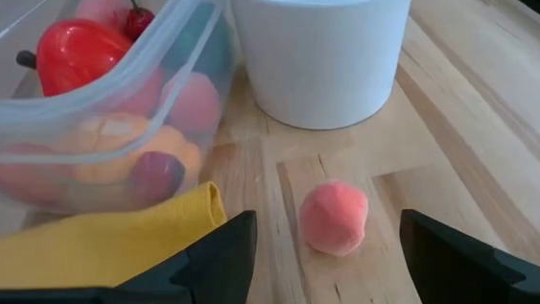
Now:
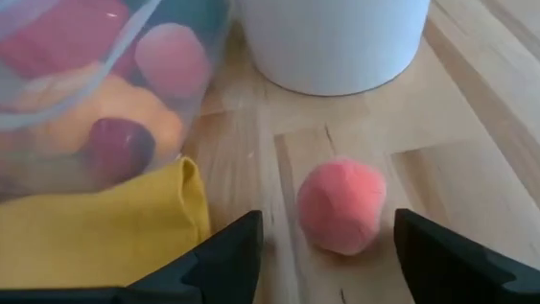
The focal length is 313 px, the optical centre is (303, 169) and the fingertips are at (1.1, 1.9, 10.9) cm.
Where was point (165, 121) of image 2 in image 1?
[190, 153]
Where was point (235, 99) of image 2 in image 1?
[242, 132]
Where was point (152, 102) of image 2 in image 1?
[179, 138]
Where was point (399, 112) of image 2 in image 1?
[377, 143]
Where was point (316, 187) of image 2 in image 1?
[315, 203]
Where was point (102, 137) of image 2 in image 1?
[146, 168]
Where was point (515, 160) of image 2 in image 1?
[467, 180]
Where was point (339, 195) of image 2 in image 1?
[333, 209]
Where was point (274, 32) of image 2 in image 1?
[276, 80]
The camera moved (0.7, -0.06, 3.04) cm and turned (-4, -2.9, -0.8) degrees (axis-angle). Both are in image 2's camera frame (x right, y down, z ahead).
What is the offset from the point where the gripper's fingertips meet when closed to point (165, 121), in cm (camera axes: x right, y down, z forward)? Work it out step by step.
Match in image 1: (190, 153)
Lens distortion: small
With the camera's turn undone = (190, 153) rotated by (4, 2.9, 0.8) degrees = (207, 130)
Shift in x = 207 - 165 = 42 px
Pixels from centre = 207 - 303 = -96 px
Depth = (focal length · move right - pixels from centre · move ahead) / shift = (313 · 0.7 - (-96) · 3.04) / 42 = (219.1 - (-291.84)) / 42 = 510.94 / 42 = 12.2 cm
Right of the camera = (x - centre x) · depth / focal length = (165 - 303) · 12.2 / 313 = -5.4 cm
Down from the camera = (y - centre y) · depth / focal length = (121 - 169) · 12.2 / 313 = -1.9 cm
From the fingertips = (right, down, depth) - fingertips = (-5.4, -1.9, 12.2) - (1.1, 1.9, 10.9) = (-6.5, -3.8, 1.3) cm
Between the fingers? no
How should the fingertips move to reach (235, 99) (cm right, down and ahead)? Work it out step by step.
Match in image 1: (242, 132)
Lens distortion: small
With the camera's turn undone = (242, 132) rotated by (4, 2.9, 0.8) degrees = (258, 109)
Shift in x = 258 - 235 = 23 px
Pixels from centre = 258 - 303 = -45 px
Depth = (focal length · move right - pixels from centre · move ahead) / shift = (313 · 0.7 - (-45) · 3.04) / 23 = (219.1 - (-136.8)) / 23 = 355.9 / 23 = 15.5 cm
Right of the camera = (x - centre x) · depth / focal length = (235 - 303) · 15.5 / 313 = -3.4 cm
Down from the camera = (y - centre y) · depth / focal length = (99 - 169) · 15.5 / 313 = -3.5 cm
From the fingertips = (right, down, depth) - fingertips = (-3.4, -3.5, 15.5) - (1.1, 1.9, 10.9) = (-4.5, -5.4, 4.6) cm
Between the fingers? no
